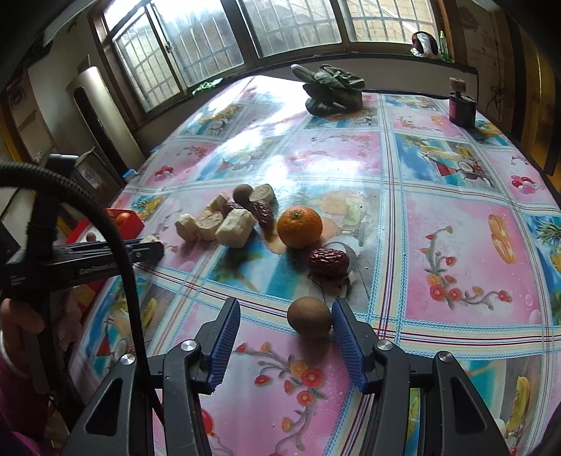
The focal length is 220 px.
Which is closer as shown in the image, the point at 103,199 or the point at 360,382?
the point at 360,382

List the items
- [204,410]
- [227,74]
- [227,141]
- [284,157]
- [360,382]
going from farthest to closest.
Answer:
[227,74] → [227,141] → [284,157] → [204,410] → [360,382]

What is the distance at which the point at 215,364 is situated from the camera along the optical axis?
71 mm

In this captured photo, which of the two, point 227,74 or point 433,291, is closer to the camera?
point 433,291

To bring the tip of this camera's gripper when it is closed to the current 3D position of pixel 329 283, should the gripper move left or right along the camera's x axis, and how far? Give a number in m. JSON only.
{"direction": "right", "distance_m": 0.031}

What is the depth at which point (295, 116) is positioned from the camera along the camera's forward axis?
1.280 feet

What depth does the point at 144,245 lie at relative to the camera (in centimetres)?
18.9

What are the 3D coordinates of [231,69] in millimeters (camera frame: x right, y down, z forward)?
(-362, -1267, 1105)

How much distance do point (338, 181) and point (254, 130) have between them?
0.880 feet

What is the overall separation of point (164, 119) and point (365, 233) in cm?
193.4

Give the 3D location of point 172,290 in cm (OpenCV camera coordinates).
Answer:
(-10.0, 3.8, 17.5)

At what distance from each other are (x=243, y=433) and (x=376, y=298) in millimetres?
118

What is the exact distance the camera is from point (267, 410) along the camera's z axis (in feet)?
0.324

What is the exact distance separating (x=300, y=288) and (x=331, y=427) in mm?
93

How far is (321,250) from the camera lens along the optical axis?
0.468 feet

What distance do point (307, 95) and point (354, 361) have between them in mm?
564

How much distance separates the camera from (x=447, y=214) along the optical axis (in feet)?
0.478

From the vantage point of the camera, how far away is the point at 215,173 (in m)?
0.301

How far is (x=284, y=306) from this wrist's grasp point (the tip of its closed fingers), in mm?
12

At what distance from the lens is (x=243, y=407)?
102mm

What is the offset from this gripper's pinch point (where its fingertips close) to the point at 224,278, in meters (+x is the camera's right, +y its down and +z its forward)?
(-0.048, -0.013, 0.040)

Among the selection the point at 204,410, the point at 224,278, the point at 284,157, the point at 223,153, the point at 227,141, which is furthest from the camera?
the point at 227,141

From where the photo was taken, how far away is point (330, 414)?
89 millimetres

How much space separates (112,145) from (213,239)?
196.0 centimetres

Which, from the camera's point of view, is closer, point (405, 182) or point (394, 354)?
point (394, 354)

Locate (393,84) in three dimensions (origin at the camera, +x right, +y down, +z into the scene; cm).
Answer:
(60.9, -90.9, 81.1)

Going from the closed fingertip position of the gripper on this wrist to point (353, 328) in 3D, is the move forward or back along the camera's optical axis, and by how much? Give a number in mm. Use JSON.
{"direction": "back", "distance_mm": 42}
